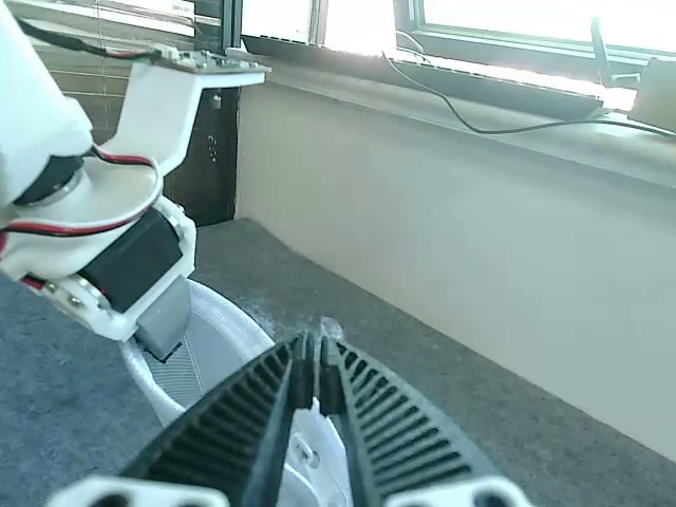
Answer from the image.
Q: distance from camera to the point at <200, 195>?
A: Approx. 79.5 centimetres
Q: How far into the scene is the point at <360, 320>, counting from the camera?
A: Approx. 58.5 centimetres
Q: Check: the point at <461, 127> nearer than 37 centimetres to camera? True or false?
A: False
Q: The point at <486, 392> — depth?
A: Approx. 49.6 centimetres
Q: Along the viewing direction, how far away is the point at <649, 382>?
A: Approx. 44.6 centimetres
Q: Give the 3D distance separating the point at <360, 320> and the point at <200, 195>.
A: Approx. 38.1 centimetres
Q: Distance from camera to the point at <590, 208>: does it exceed 86 centimetres? True or false?
A: False
